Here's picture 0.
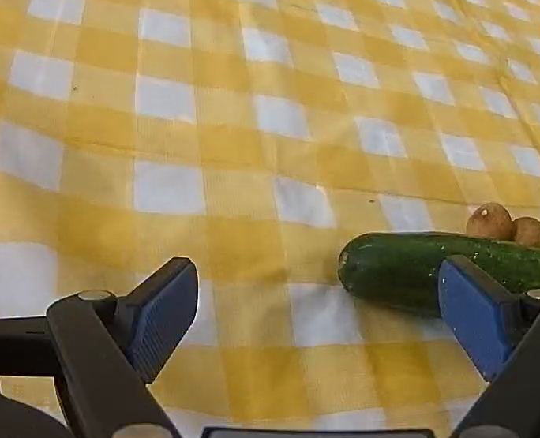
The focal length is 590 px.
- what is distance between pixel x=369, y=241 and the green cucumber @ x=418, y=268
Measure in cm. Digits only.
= 2.3
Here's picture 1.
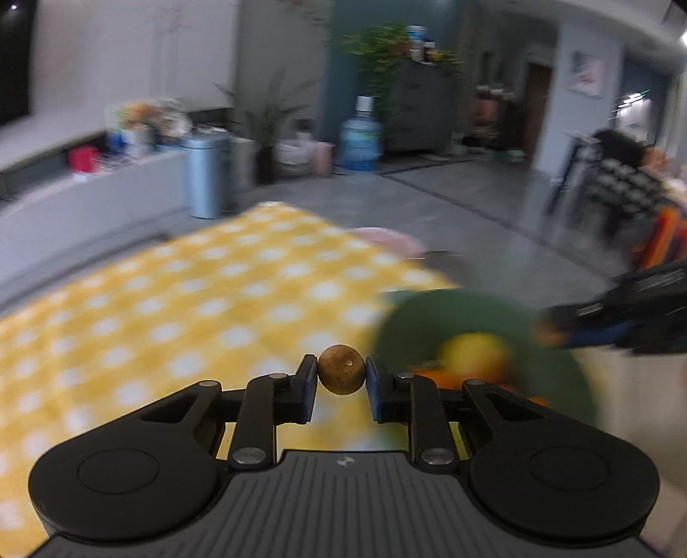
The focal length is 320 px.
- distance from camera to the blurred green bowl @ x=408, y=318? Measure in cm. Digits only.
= 27.5
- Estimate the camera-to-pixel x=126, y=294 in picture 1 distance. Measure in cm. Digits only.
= 34.3
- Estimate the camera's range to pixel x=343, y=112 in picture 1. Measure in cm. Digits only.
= 226.6
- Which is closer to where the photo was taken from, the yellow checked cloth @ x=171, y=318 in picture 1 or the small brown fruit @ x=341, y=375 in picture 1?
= small brown fruit
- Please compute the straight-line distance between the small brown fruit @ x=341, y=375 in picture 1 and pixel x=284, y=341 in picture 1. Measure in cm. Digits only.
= 20.0
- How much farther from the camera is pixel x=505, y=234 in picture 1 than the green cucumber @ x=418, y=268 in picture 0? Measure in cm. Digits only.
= 143.6
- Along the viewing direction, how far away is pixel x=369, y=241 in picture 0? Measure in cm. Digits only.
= 24.1
